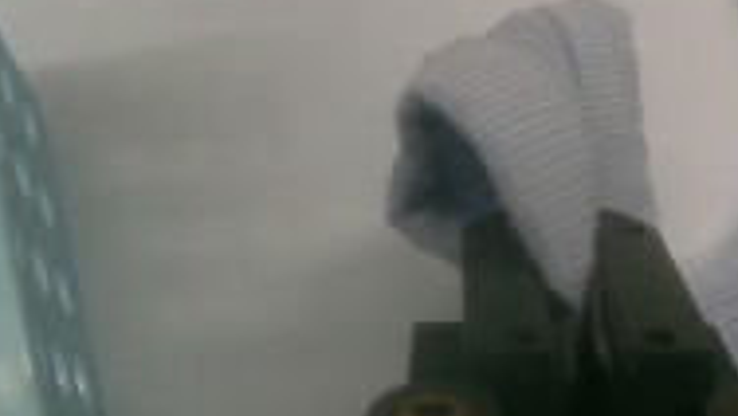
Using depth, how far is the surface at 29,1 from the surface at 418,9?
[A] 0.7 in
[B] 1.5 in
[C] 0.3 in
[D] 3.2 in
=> D
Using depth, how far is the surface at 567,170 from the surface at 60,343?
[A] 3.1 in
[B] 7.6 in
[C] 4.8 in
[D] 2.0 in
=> A
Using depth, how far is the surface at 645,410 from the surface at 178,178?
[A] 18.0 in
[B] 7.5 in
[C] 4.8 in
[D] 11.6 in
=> C
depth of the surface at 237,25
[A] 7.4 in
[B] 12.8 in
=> A
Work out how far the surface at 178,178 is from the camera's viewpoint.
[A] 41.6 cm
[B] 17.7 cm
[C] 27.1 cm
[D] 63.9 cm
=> B
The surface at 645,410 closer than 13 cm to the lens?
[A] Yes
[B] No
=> A
